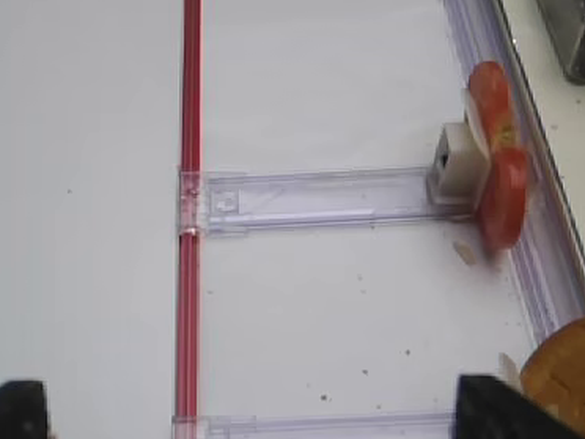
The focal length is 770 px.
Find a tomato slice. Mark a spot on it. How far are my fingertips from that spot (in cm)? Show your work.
Where the fingertips would meet: pixel (252, 431), depth ≈ 12.1 cm
Tomato slice: pixel (500, 211), depth ≈ 34.8 cm
Forward = object depth - fingertip depth = 34.8 - 12.1 = 22.7 cm
Right of the fingertips ≈ 11.4 cm
Down from the fingertips ≈ -4.7 cm
Distance = sqrt(forward^2 + right^2 + down^2) = sqrt(22.7^2 + 11.4^2 + (-4.7)^2) = 25.8 cm
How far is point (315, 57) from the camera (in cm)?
46.6
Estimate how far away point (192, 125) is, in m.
0.441
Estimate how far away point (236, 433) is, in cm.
34.1
